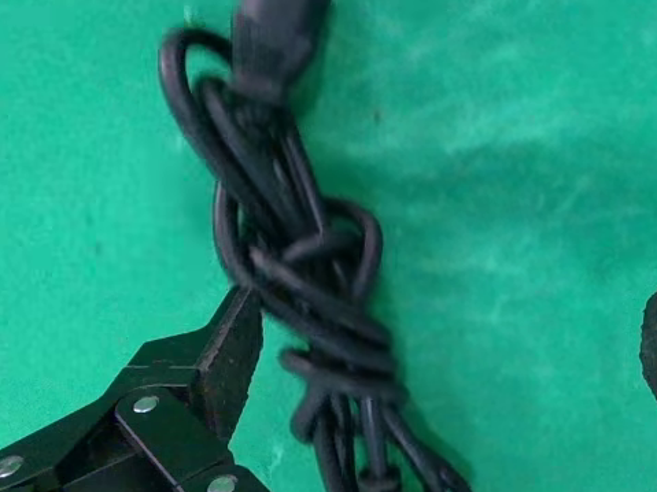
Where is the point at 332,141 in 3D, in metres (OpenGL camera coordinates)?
(0.002, 0.028, -0.164)

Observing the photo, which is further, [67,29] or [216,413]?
[67,29]

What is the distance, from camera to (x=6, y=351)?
0.200 metres

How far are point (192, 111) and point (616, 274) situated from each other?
0.381ft

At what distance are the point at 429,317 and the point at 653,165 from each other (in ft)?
0.241

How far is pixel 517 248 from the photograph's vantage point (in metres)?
0.160

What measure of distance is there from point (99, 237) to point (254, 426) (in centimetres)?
7.3

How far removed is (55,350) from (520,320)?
0.466 ft

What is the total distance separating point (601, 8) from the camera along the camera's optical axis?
0.470 ft

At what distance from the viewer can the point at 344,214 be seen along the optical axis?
0.521ft

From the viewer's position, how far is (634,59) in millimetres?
144

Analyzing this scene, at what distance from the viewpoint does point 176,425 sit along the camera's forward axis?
0.103m

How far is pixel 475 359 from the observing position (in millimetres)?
169

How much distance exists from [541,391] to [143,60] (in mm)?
145

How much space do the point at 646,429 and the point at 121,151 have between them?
0.564 feet

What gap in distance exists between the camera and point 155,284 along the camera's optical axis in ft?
0.606

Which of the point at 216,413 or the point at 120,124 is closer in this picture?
the point at 216,413

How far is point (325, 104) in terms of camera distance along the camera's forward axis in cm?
16.3

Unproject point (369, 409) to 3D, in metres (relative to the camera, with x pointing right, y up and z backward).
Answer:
(0.011, -0.043, -0.156)

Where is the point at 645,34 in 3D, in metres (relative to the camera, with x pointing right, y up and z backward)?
(0.079, 0.053, -0.142)
